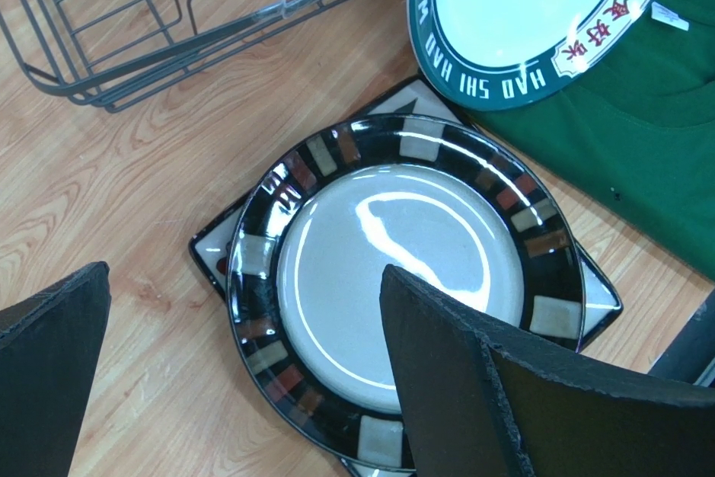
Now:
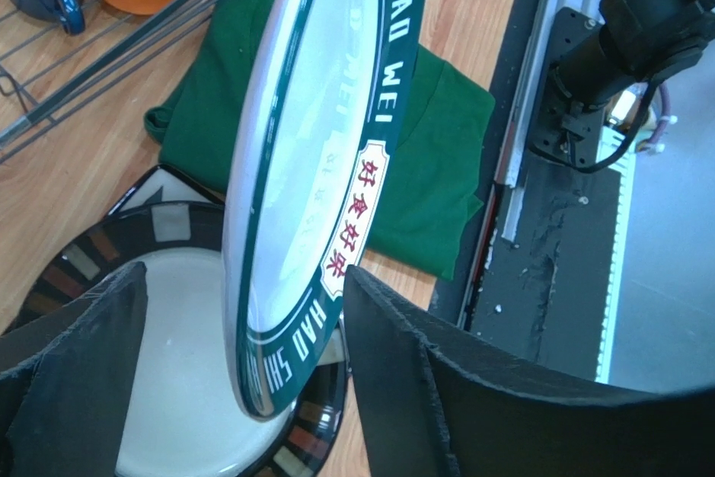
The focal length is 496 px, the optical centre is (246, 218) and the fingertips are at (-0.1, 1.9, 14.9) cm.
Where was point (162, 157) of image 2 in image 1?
[423, 67]
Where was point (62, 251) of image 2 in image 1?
[305, 139]
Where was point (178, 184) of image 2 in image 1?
[433, 99]
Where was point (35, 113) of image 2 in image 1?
out of view
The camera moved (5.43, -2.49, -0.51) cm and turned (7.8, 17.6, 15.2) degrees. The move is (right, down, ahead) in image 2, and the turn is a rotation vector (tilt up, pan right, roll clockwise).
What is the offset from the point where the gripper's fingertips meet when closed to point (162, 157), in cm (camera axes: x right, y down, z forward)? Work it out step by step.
In image 1: (423, 67)
Lens distortion: small
Corrected for the turn = (423, 67) rotated by (-7.8, -17.6, -15.2) degrees = (229, 125)
Shift in x = 229 - 162 = 67 px
Pixels from centre = 229 - 246 = -17 px
Depth = (focal length * move right - pixels from centre * move ahead) / shift = (496 * 5.43 - (-17) * (-0.51)) / 67 = (2693.28 - 8.67) / 67 = 2684.61 / 67 = 40.1 cm
Right of the camera = (x - centre x) * depth / focal length = (162 - 246) * 40.1 / 496 = -6.8 cm
Down from the camera = (y - centre y) * depth / focal length = (157 - 218) * 40.1 / 496 = -4.9 cm
Offset = (right, down, depth) - fingertips = (-6.8, -4.9, 40.1) - (-0.1, 1.9, 14.9) = (-6.7, -6.8, 25.2) cm
Between the fingers? no
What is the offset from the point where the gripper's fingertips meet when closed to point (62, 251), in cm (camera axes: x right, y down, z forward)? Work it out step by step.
In image 1: (305, 139)
Lens distortion: small
Corrected for the turn = (305, 139) rotated by (-7.8, -17.6, -15.2) degrees = (139, 214)
Shift in x = 139 - 62 = 77 px
Pixels from centre = 139 - 246 = -107 px
Depth = (focal length * move right - pixels from centre * move ahead) / shift = (496 * 5.43 - (-107) * (-0.51)) / 77 = (2693.28 - 54.57) / 77 = 2638.71 / 77 = 34.3 cm
Right of the camera = (x - centre x) * depth / focal length = (62 - 246) * 34.3 / 496 = -12.7 cm
Down from the camera = (y - centre y) * depth / focal length = (251 - 218) * 34.3 / 496 = 2.3 cm
Offset = (right, down, depth) - fingertips = (-12.7, 2.3, 34.3) - (-0.1, 1.9, 14.9) = (-12.6, 0.4, 19.4) cm
Between the fingers? no
